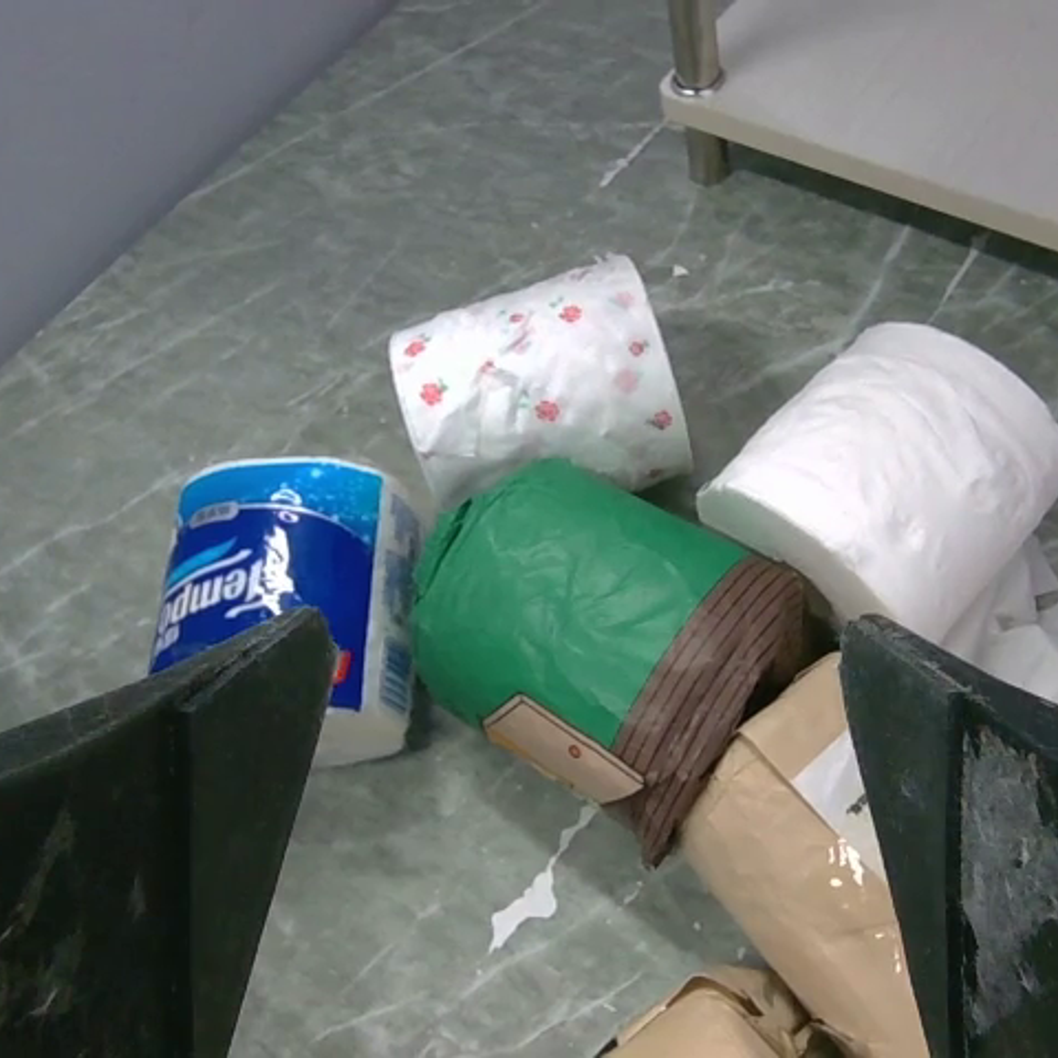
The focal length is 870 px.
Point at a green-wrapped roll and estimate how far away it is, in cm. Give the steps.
Pixel: (558, 585)
Edges: (507, 748), (679, 518)
Apparent size = √((679 - 507)² + (748 - 518)²) = 287 px
True size ≈ 10.8 cm
Distance = focal length · true size / apparent size = 870 · 10.8 / 287 = 32.7 cm
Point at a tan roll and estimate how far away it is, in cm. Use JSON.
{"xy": [801, 816], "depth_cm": 26.9}
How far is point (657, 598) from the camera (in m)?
0.306
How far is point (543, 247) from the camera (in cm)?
53.6
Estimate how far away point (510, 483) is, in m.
0.341
